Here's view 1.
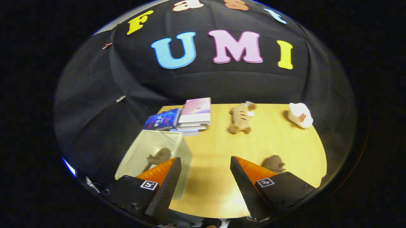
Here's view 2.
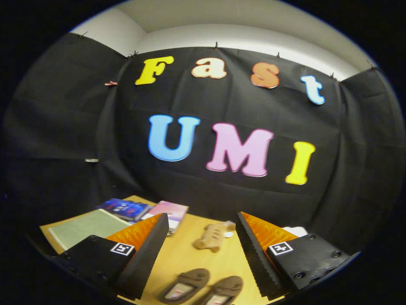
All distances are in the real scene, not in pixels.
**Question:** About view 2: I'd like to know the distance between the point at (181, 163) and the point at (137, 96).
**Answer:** 72.0 cm.

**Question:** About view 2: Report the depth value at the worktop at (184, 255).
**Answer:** 40.3 cm.

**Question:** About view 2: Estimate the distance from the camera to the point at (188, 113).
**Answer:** 86.1 cm.

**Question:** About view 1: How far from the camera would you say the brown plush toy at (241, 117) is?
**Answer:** 51.4 cm.

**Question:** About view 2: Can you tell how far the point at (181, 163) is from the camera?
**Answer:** 86.2 cm.

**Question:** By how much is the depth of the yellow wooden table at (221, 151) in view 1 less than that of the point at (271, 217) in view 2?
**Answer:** 31.1 cm.

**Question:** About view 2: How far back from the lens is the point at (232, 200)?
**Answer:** 79.9 cm.

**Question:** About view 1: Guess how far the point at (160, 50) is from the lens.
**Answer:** 55.2 cm.

